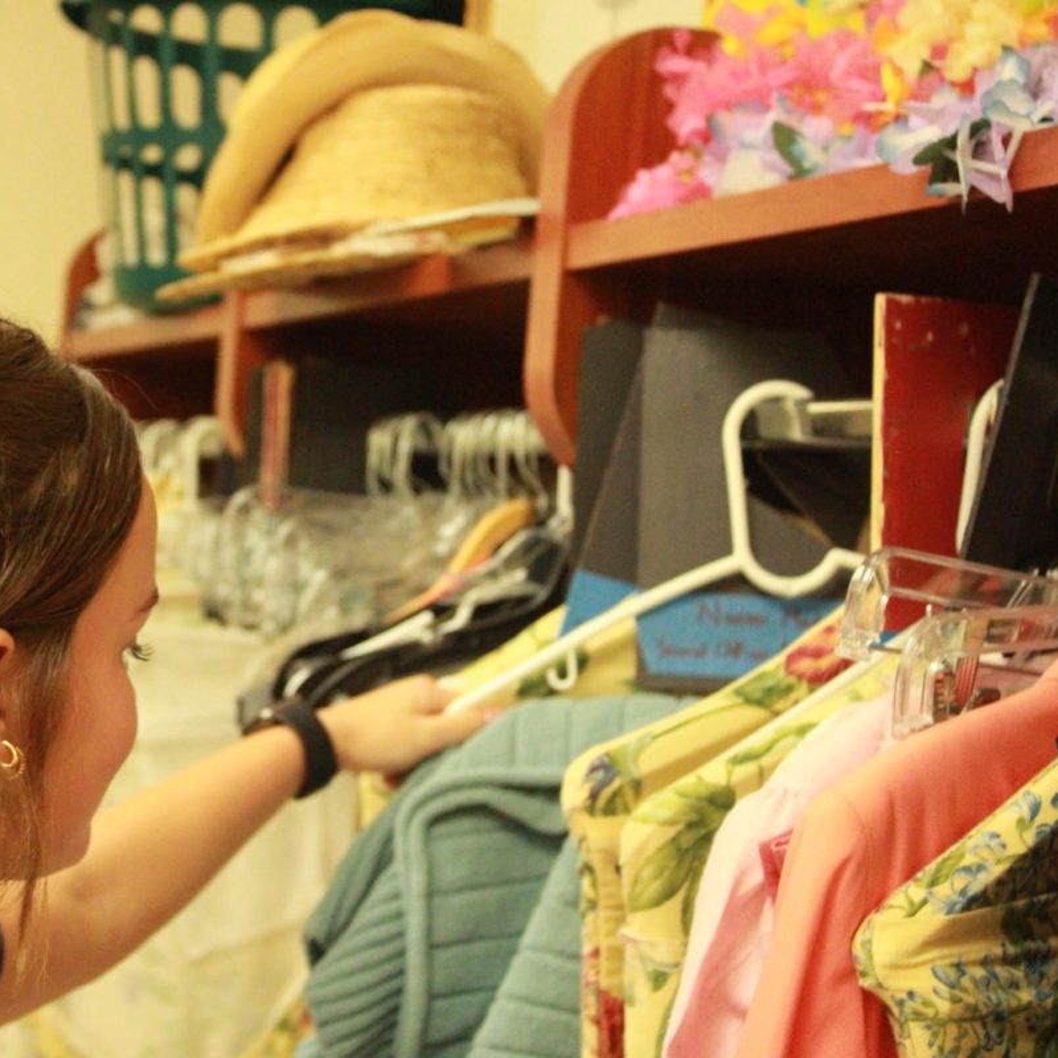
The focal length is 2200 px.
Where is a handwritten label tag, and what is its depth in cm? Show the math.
Pixel: (721, 634)
Endpoints: (639, 650), (829, 612)
Apparent size = sqrt((829 - 639)^2 + (650 - 612)^2) = 194 px
Real size ≈ 11.2 cm
Depth = focal length * real size / apparent size = 2200 * 11.2 / 194 = 127.0 cm
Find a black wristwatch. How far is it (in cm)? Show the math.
Pixel: (307, 738)
Endpoints: (275, 701), (329, 779)
Apparent size = sqrt((329 - 275)^2 + (779 - 701)^2) = 95 px
Real size ≈ 5.8 cm
Depth = focal length * real size / apparent size = 2200 * 5.8 / 95 = 134.3 cm
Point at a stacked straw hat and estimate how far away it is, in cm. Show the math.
Pixel: (365, 154)
Endpoints: (159, 294), (537, 81)
Apparent size = sqrt((537 - 159)^2 + (294 - 81)^2) = 434 px
Real size ≈ 29.8 cm
Depth = focal length * real size / apparent size = 2200 * 29.8 / 434 = 151.1 cm
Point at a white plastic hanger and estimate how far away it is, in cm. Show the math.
Pixel: (694, 575)
Endpoints: (446, 709), (811, 396)
Apparent size = sqrt((811 - 446)^2 + (709 - 396)^2) = 481 px
Real size ≈ 27.5 cm
Depth = focal length * real size / apparent size = 2200 * 27.5 / 481 = 125.8 cm
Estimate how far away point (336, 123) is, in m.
1.53
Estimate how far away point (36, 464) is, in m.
1.07
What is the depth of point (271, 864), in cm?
158.5
